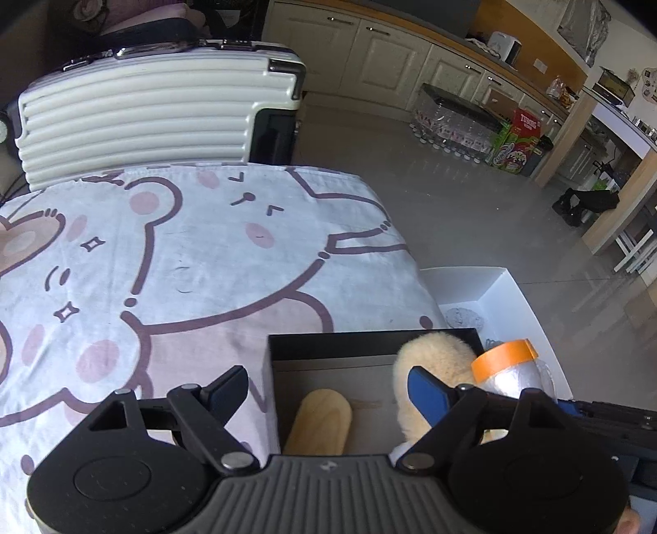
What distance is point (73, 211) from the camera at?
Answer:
31.3cm.
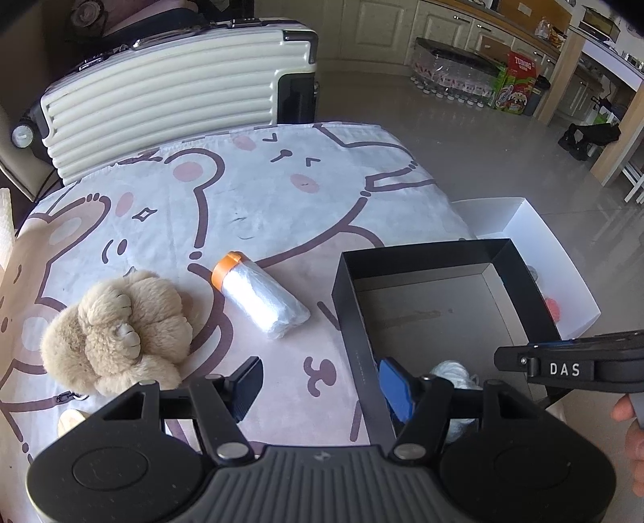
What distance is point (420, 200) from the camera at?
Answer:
39.1cm.
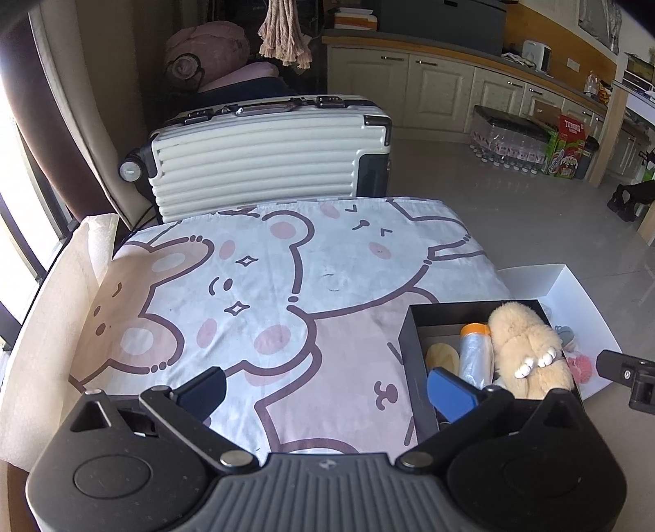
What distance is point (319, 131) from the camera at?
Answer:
49.6cm.
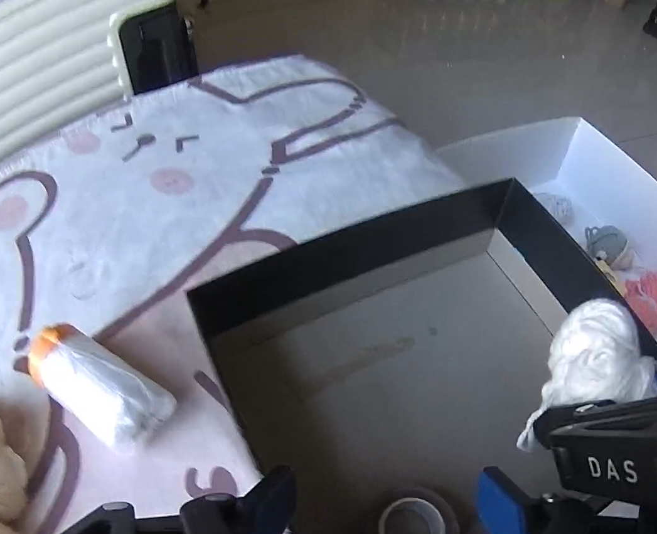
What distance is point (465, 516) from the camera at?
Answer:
20.5cm.
